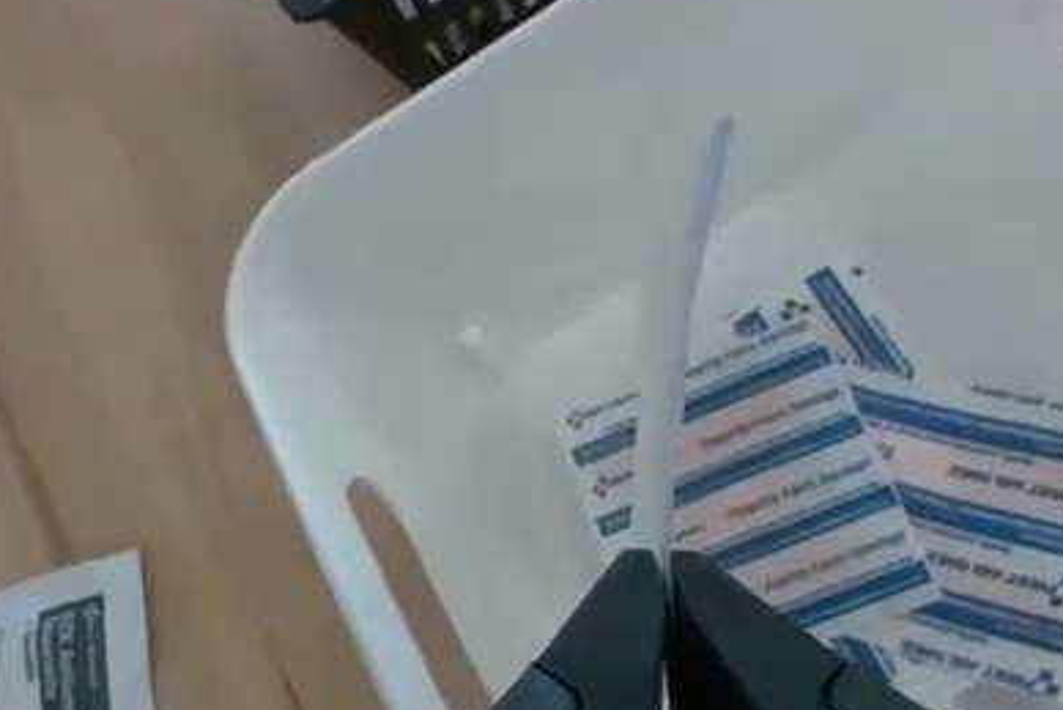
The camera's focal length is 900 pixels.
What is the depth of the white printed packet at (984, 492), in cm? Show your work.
Real span ≈ 5.5 cm
Edge pixels: (957, 668), (1000, 389)
Span in pixels = √((1000 − 957)² + (668 − 389)²) = 282 px
Depth = focal length × real span ÷ span in pixels = 900 × 5.5 ÷ 282 = 17.6 cm
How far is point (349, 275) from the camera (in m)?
0.152
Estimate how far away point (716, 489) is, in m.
0.183
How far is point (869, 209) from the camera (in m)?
0.195
